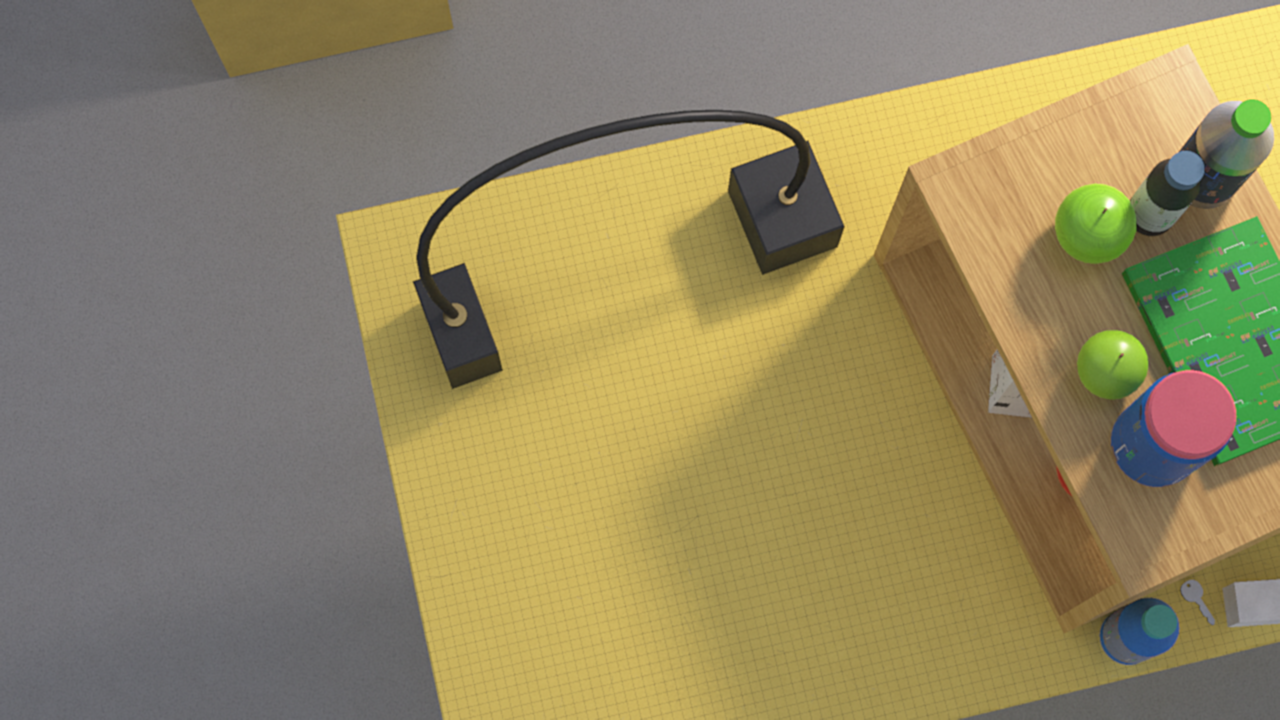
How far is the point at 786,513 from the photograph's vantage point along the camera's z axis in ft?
6.84

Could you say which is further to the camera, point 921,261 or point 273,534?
point 273,534

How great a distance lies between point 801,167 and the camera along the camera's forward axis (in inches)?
80.22

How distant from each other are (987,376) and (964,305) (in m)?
0.08

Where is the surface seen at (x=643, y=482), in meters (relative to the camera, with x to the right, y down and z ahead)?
(0.004, 0.122, 2.092)

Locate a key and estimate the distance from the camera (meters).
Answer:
(1195, 597), 2.064 meters

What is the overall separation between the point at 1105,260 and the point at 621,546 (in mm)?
563

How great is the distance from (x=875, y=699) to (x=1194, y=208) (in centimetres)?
56.4

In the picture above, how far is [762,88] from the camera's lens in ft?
9.64

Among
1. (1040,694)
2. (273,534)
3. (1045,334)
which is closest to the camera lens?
(1045,334)

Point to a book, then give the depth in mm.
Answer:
(1220,322), 1830 mm

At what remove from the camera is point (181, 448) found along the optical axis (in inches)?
110.63

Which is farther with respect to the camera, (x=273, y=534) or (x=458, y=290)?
(x=273, y=534)

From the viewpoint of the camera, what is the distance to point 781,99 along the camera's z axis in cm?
293.4

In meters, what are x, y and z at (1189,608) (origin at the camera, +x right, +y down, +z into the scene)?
(0.542, 0.245, 2.065)

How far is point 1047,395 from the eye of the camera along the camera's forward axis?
6.008 ft

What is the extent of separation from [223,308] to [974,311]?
117.0 centimetres

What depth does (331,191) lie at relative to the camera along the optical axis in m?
2.90

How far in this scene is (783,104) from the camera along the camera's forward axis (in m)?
2.93
